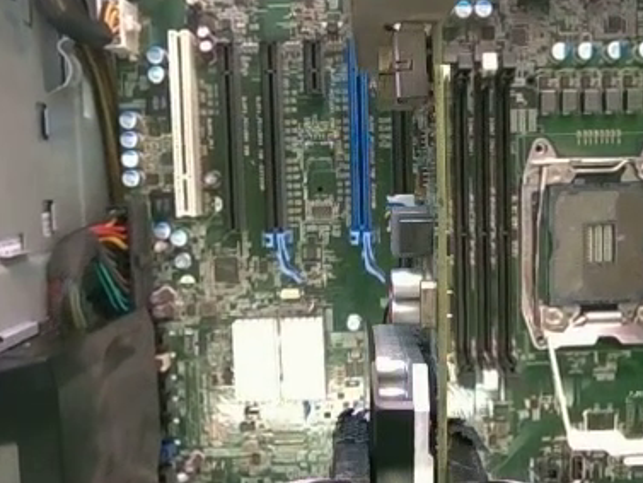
1. What's the distance to pixel (9,338) from the camera position? Report lengths in centimetres. Leave out the unit.
23.7
2. How far away does pixel (457,205) sit from the point where this was shot? Report lengths in centimetres. Leave out the unit.
32.0
3. Depth reading at pixel (324,120)? Report lengths in centimetres. Leave out the unit.
32.3
4. Estimate the true distance between pixel (625,219) and pixel (628,330). Report lengths in centimetres. Leave out the unit.
5.4
5. What is the distance between the camera and pixel (461,186)? Report lengths in centimetres. Leave out the unit.
32.0
6. Pixel (5,279) and pixel (628,330): which of them is farther from the lens?
pixel (628,330)
